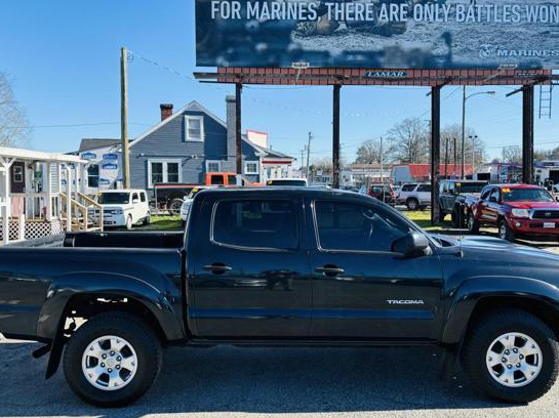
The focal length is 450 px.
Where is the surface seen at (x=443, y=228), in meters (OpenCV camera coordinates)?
(6.18, 0.75, 17.05)

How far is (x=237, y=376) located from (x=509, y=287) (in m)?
2.61

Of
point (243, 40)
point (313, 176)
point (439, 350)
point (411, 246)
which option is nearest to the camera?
point (411, 246)

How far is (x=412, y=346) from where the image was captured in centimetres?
397

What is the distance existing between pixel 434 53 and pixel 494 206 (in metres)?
7.07

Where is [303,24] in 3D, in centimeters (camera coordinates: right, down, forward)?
(90, -704, 1704)

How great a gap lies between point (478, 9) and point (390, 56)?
4001 mm

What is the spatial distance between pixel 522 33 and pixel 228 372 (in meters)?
18.6

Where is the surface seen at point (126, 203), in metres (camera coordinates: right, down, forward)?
(-6.31, -0.24, 18.74)

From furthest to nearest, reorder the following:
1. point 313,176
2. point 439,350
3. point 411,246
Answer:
point 313,176
point 439,350
point 411,246

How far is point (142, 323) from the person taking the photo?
3.92 m

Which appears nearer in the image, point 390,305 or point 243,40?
point 390,305

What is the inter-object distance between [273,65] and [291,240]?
46.9 feet

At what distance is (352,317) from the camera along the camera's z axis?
3.86 metres

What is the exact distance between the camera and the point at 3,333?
3901 mm

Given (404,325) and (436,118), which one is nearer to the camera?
(404,325)

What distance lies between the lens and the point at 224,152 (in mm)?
30092

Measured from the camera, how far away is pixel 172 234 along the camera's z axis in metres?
5.28

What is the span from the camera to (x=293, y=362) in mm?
4799

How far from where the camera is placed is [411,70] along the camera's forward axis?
57.9 ft

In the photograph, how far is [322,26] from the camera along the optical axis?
17.1 m

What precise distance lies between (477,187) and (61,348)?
20649mm

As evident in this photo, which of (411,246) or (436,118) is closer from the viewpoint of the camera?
(411,246)
